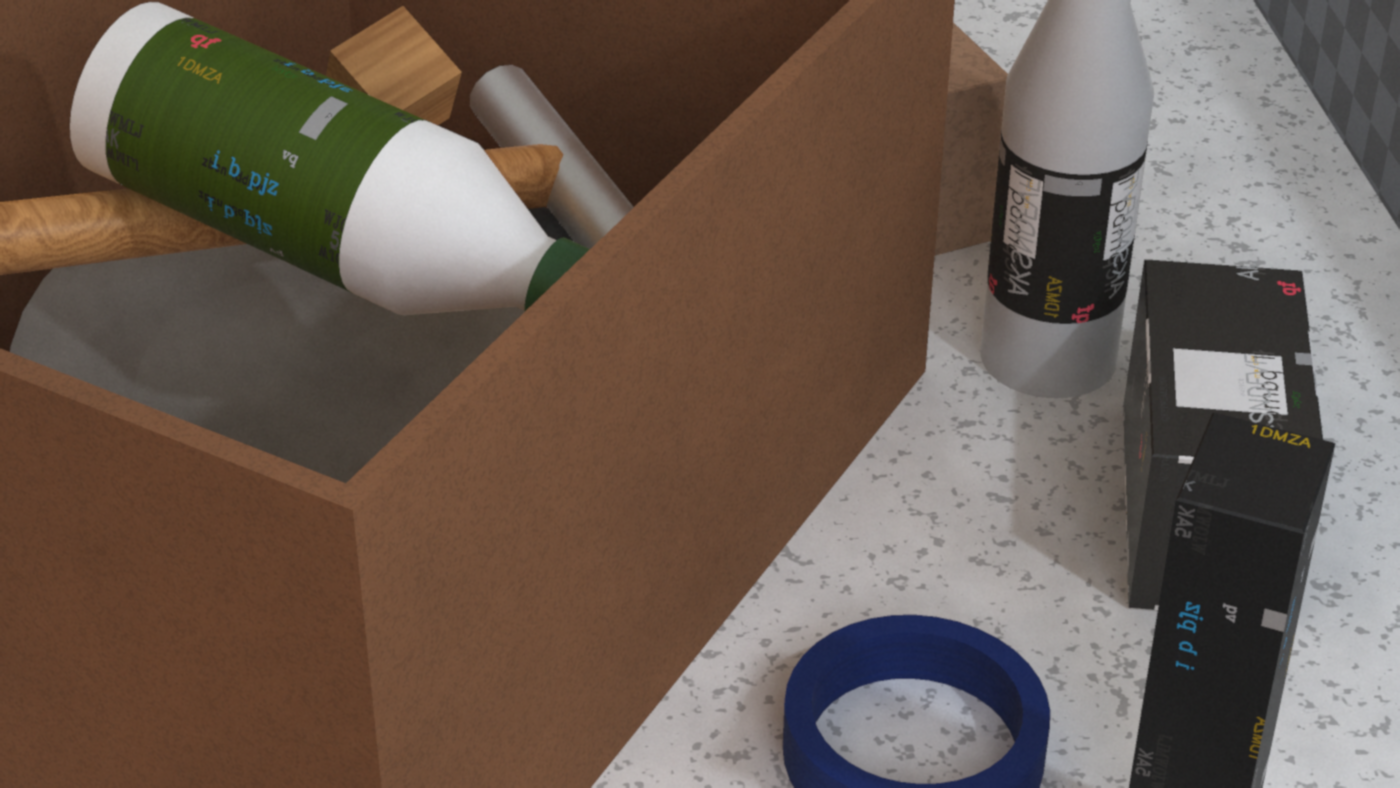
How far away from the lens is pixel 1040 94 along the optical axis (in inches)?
39.43

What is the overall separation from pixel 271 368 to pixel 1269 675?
1.292 feet

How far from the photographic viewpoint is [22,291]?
996mm

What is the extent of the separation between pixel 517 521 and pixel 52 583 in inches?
5.78

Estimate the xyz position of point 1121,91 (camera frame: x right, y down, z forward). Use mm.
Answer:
(167, -120, 997)

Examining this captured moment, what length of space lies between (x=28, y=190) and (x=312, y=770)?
12.66 inches

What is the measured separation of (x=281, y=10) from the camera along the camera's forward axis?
1093 millimetres

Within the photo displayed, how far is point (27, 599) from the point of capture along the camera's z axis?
79.6cm

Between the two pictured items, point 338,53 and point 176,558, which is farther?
point 338,53

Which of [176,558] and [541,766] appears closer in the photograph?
[176,558]

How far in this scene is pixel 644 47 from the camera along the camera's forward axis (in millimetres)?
1065

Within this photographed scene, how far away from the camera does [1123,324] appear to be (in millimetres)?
1126

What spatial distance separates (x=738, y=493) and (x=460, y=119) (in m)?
0.286

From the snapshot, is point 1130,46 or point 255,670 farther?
point 1130,46

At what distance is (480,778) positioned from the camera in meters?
0.816

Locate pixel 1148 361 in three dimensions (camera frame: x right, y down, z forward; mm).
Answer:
(175, -13, 977)

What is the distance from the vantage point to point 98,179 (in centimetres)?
101.7

